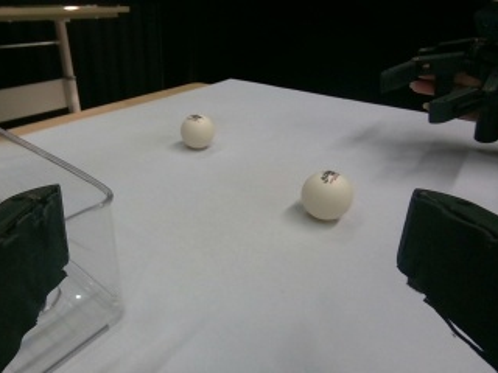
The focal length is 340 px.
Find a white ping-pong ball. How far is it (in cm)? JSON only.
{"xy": [327, 191], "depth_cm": 25.9}
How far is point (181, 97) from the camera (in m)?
0.608
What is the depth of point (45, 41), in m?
1.520
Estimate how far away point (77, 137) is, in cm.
43.5
